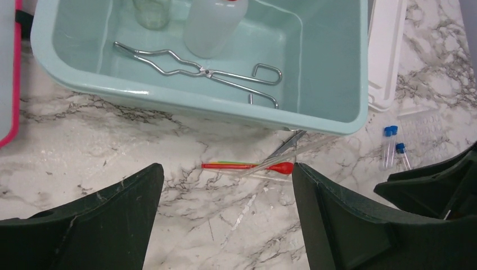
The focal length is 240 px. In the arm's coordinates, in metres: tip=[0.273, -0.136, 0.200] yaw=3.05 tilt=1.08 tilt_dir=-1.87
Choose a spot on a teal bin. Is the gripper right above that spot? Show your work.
Teal bin: at (304, 36)
Where the gripper would land: (182, 174)
Offset right in the image ~ 0.154 m
Offset up in the image ~ 0.195 m
Image right, in the arm's axes = (cos(yaw), sin(yaw)) = (cos(3.05), sin(3.05)) = (-0.996, 0.091)
Image up, in the arm's axes = (-sin(yaw), cos(yaw)) = (-0.091, -0.996)
Move = offset right * image right + offset up * image up = 0.154 * (-0.996, 0.091) + 0.195 * (-0.091, -0.996) = (-0.171, -0.180) m
Target = tip + move = (0.273, -0.136) + (-0.171, -0.180) = (0.102, -0.316) m
Distance to move = sqrt((-0.171)**2 + (-0.180)**2) = 0.248 m
Lined up (within 0.02 m)? 0.248 >= 0.02, so no
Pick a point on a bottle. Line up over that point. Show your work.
Bottle: at (216, 15)
Where the gripper would land: (182, 174)
Offset right in the image ~ 0.014 m
Offset up in the image ~ 0.166 m
Image right, in the arm's axes = (cos(yaw), sin(yaw)) = (cos(3.05), sin(3.05)) = (-0.996, 0.091)
Image up, in the arm's axes = (-sin(yaw), cos(yaw)) = (-0.091, -0.996)
Move = offset right * image right + offset up * image up = 0.014 * (-0.996, 0.091) + 0.166 * (-0.091, -0.996) = (-0.029, -0.164) m
Target = tip + move = (0.273, -0.136) + (-0.029, -0.164) = (0.244, -0.300) m
Distance to move = sqrt((-0.029)**2 + (-0.164)**2) = 0.167 m
Lined up before moving (within 0.02 m)? 0.167 >= 0.02, so no
